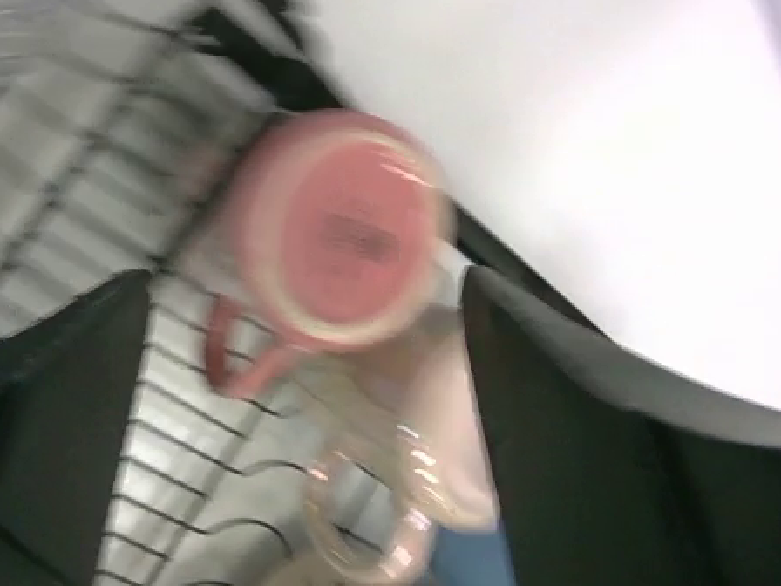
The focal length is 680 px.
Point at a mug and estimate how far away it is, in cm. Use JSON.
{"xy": [337, 217], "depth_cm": 24.3}
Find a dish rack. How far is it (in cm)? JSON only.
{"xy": [190, 47], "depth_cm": 35.0}
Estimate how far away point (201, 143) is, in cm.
34.6
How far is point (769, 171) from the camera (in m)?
0.599
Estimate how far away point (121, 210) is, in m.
0.333
